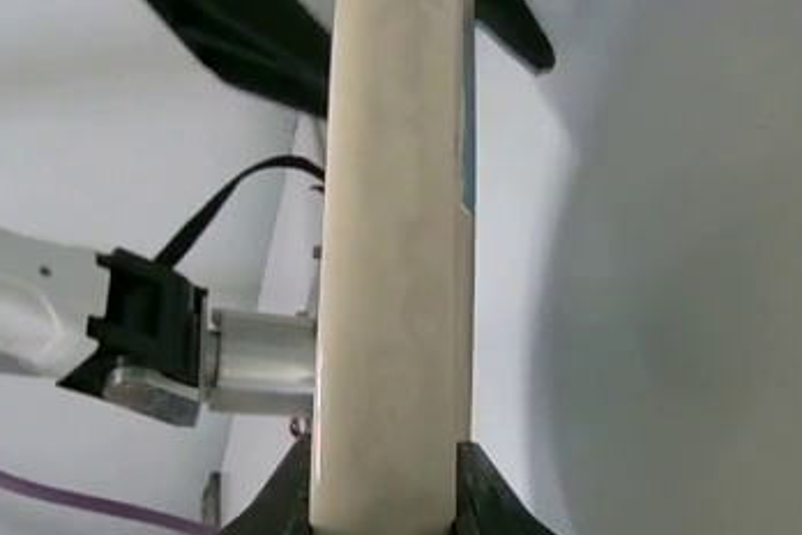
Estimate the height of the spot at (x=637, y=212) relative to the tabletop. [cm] 0.0cm
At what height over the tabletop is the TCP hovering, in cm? 9.6cm
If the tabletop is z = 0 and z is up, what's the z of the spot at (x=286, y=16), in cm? 11.0cm
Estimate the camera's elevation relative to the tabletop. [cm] 14.0cm
